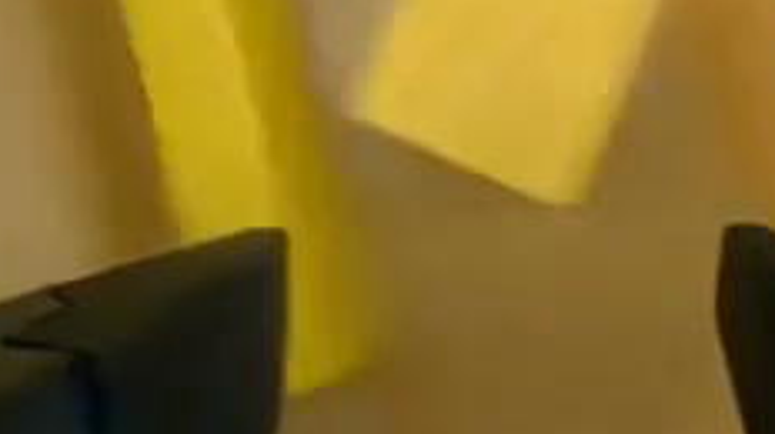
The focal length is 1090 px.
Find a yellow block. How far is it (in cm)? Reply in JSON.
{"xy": [502, 68], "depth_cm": 13.1}
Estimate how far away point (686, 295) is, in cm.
16.2
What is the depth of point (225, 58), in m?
0.143
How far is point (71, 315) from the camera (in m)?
0.080
